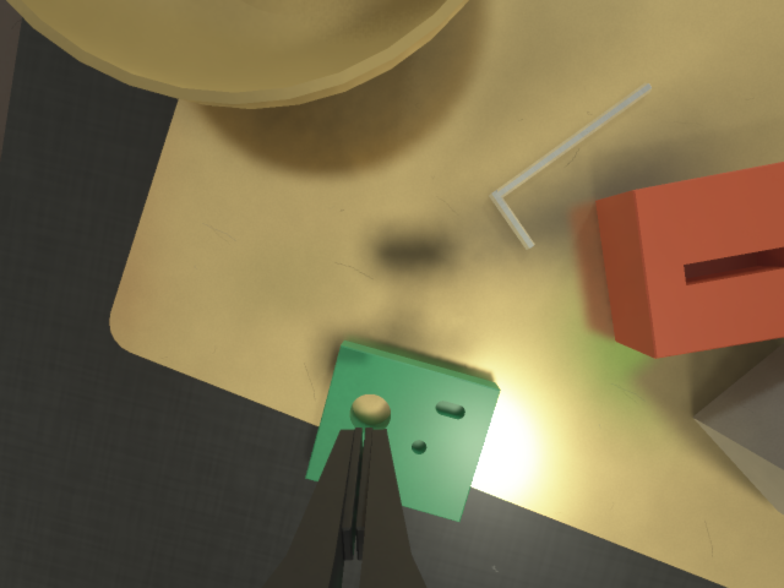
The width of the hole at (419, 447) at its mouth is 6 millimetres.
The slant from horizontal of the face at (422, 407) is 0°.
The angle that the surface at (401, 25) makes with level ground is 46°.
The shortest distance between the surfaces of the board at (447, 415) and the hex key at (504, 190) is 55 millimetres.
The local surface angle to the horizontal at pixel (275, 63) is 37°.
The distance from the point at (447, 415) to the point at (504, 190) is 91 millimetres.
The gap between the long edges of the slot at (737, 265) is 7 millimetres.
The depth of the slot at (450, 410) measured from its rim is 4 millimetres.
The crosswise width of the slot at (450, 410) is 6 millimetres.
